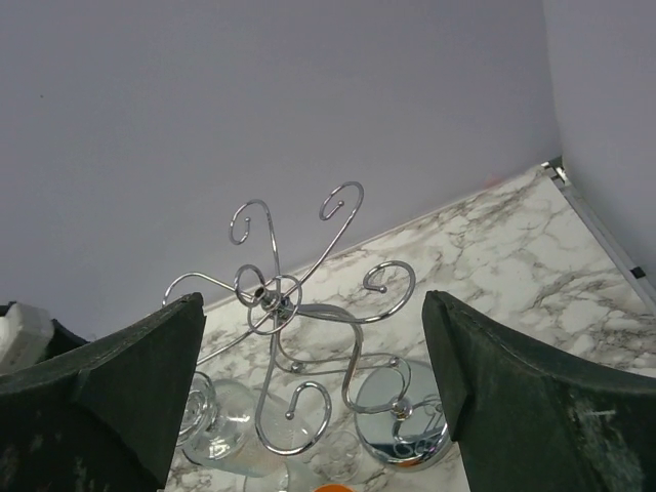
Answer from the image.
1. Which is the closer of the two, the spot at 42,126 or the spot at 18,233?
spot at 42,126
2. What's the range from the camera to the spot at 410,114? I need it in inches. Digits only.
24.0
3. Does the camera see the spot at 334,50 from a shorter distance than the spot at 149,439? (yes/no)
no
4. I need to know: is the spot at 37,243 nearer the camera than the spot at 16,163 is? (yes/no)
no
